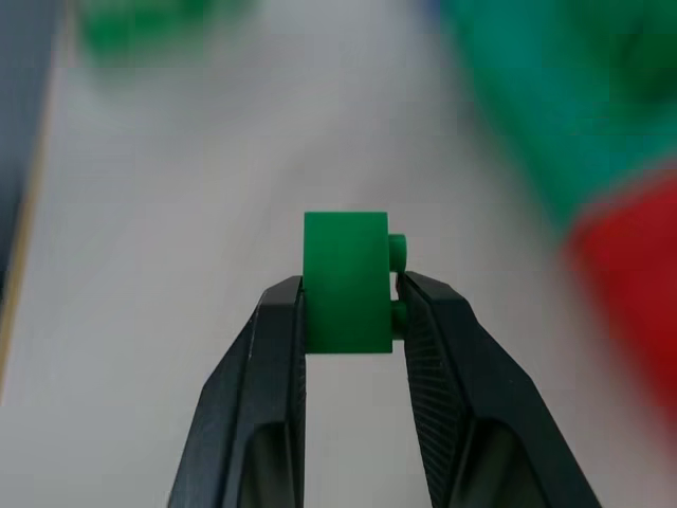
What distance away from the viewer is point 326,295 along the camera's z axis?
0.298 ft

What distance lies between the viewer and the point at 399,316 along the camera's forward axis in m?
0.091

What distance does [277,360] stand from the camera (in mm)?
66

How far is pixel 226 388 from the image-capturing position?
64 mm

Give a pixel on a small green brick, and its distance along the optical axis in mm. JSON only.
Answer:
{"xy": [346, 278], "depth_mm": 92}

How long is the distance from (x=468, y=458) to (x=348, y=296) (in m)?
0.040

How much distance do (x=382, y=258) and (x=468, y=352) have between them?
0.032 meters

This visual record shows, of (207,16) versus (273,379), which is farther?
(207,16)

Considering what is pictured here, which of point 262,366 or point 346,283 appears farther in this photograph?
point 346,283

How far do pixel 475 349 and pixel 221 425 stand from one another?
0.132 ft

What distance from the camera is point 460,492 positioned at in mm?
65

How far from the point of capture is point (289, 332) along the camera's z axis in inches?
2.77

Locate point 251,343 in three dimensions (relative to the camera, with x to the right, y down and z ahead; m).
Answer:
(-0.014, 0.015, 0.069)

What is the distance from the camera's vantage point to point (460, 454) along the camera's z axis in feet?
0.203

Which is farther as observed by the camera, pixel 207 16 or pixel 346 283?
pixel 207 16

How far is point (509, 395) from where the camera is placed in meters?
0.060

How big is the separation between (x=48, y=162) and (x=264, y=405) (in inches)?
7.28

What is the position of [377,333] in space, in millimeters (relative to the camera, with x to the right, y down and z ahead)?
(9, 17, 88)
